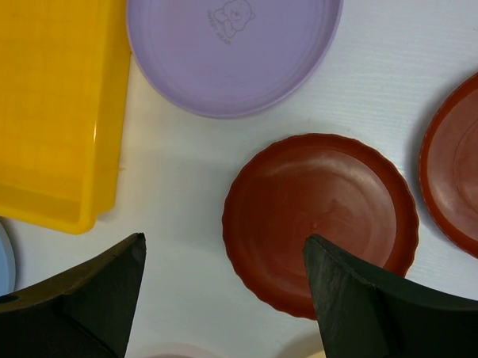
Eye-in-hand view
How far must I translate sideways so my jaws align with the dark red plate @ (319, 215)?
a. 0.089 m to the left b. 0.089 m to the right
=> b
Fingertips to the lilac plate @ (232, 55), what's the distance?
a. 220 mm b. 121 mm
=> a
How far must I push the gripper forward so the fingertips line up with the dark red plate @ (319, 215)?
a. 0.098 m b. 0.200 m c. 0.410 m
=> a
